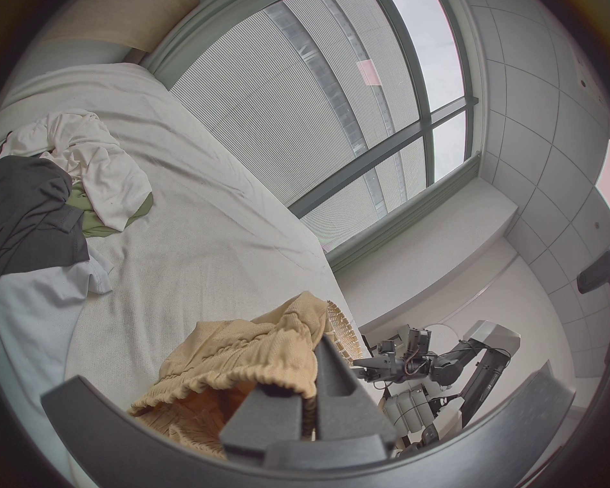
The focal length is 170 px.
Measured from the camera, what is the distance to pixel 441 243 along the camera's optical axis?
5.558 feet

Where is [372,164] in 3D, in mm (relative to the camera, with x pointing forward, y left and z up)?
(1331, -598, 702)

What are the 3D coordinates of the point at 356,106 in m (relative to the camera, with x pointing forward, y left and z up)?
(1.030, -0.395, 1.053)

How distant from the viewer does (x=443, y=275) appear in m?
1.558

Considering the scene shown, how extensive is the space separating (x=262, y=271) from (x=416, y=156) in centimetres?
187.9

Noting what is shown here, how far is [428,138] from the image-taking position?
131.5cm

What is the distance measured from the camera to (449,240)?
165.2 cm

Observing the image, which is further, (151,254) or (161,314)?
(151,254)

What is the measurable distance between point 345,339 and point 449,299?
2.320 meters

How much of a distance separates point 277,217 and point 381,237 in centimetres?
146.8

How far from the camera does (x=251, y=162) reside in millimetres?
1134

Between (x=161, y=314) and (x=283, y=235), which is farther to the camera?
(x=283, y=235)

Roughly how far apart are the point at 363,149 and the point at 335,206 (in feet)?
1.932

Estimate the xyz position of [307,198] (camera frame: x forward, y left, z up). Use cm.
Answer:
(149.9, -1.9, 41.8)

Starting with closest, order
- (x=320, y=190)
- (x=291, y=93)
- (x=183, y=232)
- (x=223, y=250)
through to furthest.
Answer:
(x=183, y=232)
(x=223, y=250)
(x=291, y=93)
(x=320, y=190)

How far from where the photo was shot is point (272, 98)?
86.0 cm

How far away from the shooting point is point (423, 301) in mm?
2078

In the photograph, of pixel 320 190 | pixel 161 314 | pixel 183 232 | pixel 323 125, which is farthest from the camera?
pixel 320 190

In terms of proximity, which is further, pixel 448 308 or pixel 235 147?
pixel 448 308

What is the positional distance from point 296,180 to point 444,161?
1881 millimetres

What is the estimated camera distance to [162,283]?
8.80 inches

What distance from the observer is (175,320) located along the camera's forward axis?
21.0 cm

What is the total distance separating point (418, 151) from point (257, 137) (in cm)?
156.5
